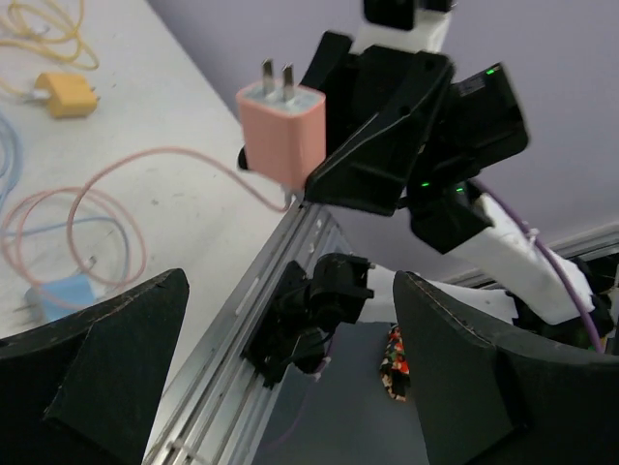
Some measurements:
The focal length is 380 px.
The z-distance from the camera to point <147, 238> is 442mm.
The camera is separated from point <28, 433> by 68mm.
The z-distance from the camera to point <387, 178> is 233mm.
The depth of point <574, 81> is 544mm.
Of the two, point <200, 153> and point <120, 260>, the one nearest the camera is point <120, 260>.
Point <574, 81> and point <147, 238> sit about 626mm from each other.
Seen from the camera, point <71, 355> lies at a depth of 78mm.
